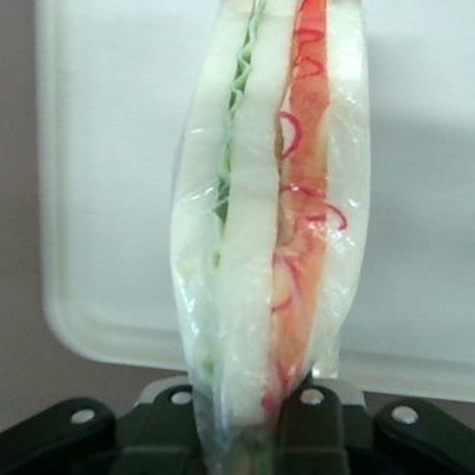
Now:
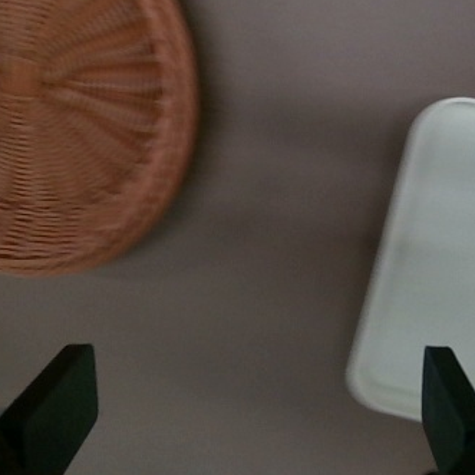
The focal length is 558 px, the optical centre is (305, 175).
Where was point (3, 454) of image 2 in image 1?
on the gripper
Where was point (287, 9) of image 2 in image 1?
out of view
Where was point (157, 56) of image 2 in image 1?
out of view
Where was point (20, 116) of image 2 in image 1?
out of view
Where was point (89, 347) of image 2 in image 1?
on the gripper
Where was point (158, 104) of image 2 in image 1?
out of view
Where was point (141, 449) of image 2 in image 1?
out of view
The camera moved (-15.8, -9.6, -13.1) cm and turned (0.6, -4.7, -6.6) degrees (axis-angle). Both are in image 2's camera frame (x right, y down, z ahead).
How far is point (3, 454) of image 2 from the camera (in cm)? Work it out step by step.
Same point in image 1: it moves with the camera, so can't triangulate
Estimated depth ≈ 10.1 cm
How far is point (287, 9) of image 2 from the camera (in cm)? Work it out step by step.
Same point in image 1: out of view, so can't triangulate
Estimated depth ≈ 39.3 cm
